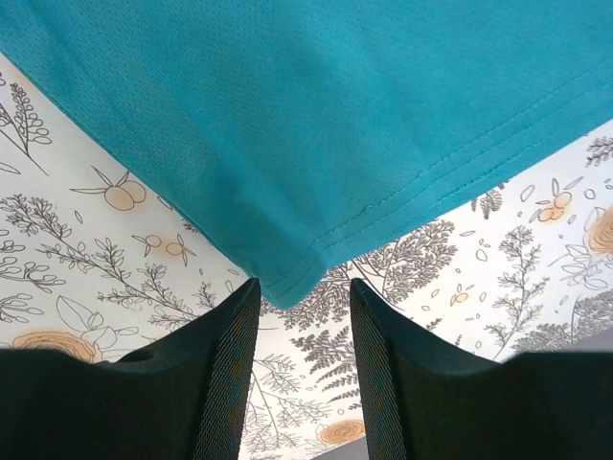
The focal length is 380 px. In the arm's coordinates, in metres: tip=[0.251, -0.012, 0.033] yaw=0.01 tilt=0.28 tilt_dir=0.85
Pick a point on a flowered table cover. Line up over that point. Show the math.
Flowered table cover: at (105, 270)
Spot straight below the gripper: (294, 249)
Error right in the image ≈ -0.081 m
Error up in the image ≈ -0.003 m
Image right, in the arm's axes = (cos(yaw), sin(yaw)) = (cos(0.01), sin(0.01)) = (1.000, 0.010)
Image up, in the arm's axes = (-sin(yaw), cos(yaw)) = (-0.010, 1.000)
Move = error right × image right + error up × image up = -0.081 × (1.000, 0.010) + (-0.003) × (-0.010, 1.000) = (-0.081, -0.004) m
Target = tip + move = (0.251, -0.012) + (-0.081, -0.004) = (0.170, -0.016) m
Distance to move = √((-0.081)² + (-0.004)²) = 0.081 m
Already lined up (within 0.02 m)? 0.081 ≥ 0.02, so no
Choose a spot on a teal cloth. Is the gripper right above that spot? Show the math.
Teal cloth: at (309, 129)
Spot straight below the gripper: (294, 249)
Error right in the image ≈ 0.007 m
Error up in the image ≈ 0.054 m
Image right, in the arm's axes = (cos(yaw), sin(yaw)) = (cos(0.01), sin(0.01)) = (1.000, 0.010)
Image up, in the arm's axes = (-sin(yaw), cos(yaw)) = (-0.010, 1.000)
Move = error right × image right + error up × image up = 0.007 × (1.000, 0.010) + 0.054 × (-0.010, 1.000) = (0.006, 0.054) m
Target = tip + move = (0.251, -0.012) + (0.006, 0.054) = (0.257, 0.042) m
Distance to move = √(0.006² + 0.054²) = 0.054 m
Lined up (within 0.02 m)? 0.054 ≥ 0.02, so no
